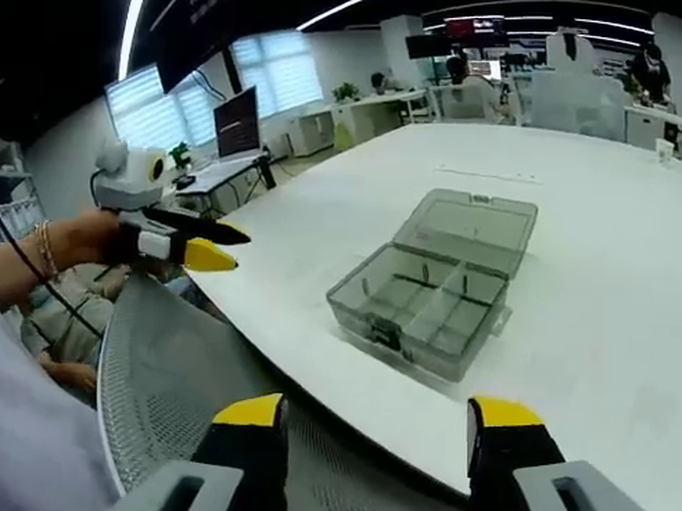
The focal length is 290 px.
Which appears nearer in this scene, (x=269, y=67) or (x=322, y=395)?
(x=322, y=395)

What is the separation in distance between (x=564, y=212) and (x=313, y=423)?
50.2 cm

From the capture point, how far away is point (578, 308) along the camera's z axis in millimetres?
241

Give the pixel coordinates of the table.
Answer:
(623,319)

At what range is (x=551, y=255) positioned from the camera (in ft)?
1.06

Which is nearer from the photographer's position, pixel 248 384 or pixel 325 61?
pixel 248 384

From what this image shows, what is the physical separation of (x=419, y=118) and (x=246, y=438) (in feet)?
14.86

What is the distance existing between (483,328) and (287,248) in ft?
1.29

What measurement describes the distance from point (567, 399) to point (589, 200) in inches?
17.10

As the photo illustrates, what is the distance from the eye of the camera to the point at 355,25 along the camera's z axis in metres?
4.74

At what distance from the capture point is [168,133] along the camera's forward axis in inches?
141.14

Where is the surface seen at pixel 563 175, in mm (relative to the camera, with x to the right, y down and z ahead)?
(507, -197, 513)

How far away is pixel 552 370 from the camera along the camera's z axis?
20.0 centimetres

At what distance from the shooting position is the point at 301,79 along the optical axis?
15.232ft

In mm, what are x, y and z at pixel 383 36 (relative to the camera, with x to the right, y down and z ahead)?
(770, -4710, 4911)

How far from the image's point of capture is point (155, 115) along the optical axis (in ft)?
11.07

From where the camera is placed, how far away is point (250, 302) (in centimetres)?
42.7

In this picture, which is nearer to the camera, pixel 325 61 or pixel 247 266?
pixel 247 266
